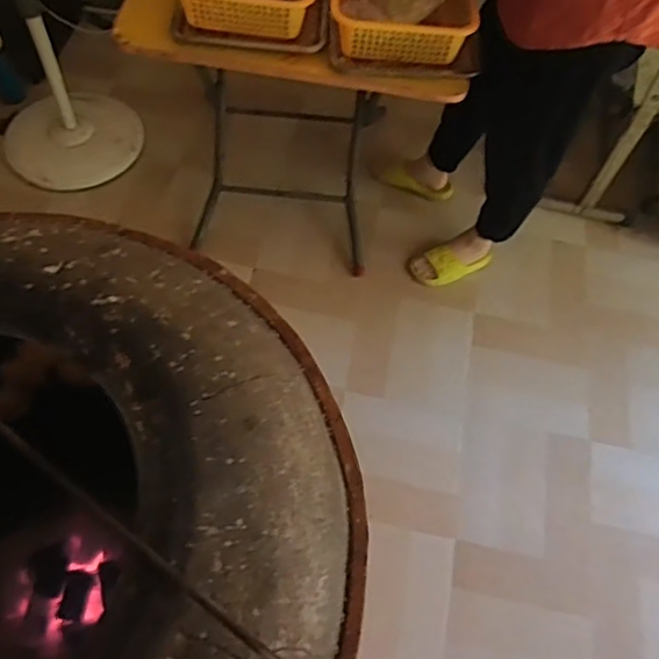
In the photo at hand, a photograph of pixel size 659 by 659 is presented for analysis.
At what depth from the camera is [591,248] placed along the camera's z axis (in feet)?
6.38

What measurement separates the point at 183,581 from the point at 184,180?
157.1 cm

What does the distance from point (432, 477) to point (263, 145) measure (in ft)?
3.91

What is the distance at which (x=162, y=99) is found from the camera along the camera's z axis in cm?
214.2

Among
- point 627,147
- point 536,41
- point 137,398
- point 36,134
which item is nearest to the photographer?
point 137,398

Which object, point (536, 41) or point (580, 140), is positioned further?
point (580, 140)

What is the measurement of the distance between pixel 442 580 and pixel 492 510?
0.20m

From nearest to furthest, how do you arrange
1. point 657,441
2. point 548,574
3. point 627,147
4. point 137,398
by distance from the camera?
point 137,398
point 548,574
point 657,441
point 627,147

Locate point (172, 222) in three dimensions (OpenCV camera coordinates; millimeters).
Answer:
(-443, -302, 1838)

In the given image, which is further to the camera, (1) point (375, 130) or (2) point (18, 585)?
(1) point (375, 130)

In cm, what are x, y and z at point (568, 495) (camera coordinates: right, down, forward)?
(55.9, 38.8, 153.6)

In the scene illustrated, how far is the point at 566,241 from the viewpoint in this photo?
1.93m

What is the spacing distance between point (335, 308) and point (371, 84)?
2.333 feet

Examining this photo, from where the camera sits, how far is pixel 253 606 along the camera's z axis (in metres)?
0.53

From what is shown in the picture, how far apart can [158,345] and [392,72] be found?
2.737ft

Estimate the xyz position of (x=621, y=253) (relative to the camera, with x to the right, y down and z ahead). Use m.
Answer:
(0.865, -0.225, 1.958)

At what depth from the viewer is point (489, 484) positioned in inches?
59.48

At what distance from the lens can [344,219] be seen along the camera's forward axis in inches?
72.74

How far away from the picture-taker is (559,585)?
57.03 inches

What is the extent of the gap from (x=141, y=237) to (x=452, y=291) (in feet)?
3.84

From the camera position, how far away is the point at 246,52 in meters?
1.25

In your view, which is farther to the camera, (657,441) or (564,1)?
(657,441)

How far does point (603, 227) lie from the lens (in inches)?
79.20
